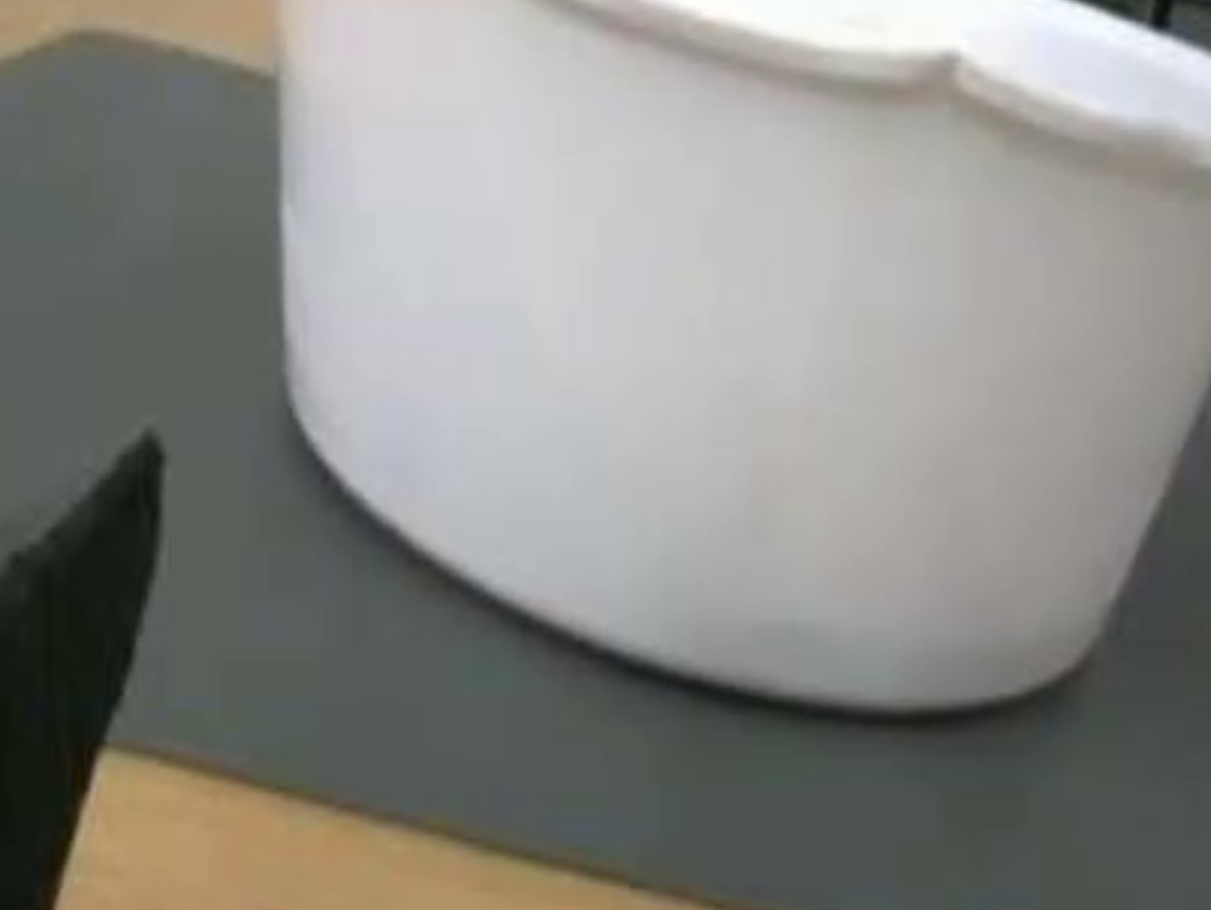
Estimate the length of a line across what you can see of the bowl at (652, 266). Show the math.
Actual span ≈ 17.7 cm
Endpoints: (282, 148), (1189, 439)
Span in the image = sqrt((1189 - 282)^2 + (439 - 148)^2) = 953 px
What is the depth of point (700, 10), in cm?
21.3
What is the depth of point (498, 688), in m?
0.265
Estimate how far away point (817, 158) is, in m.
0.223
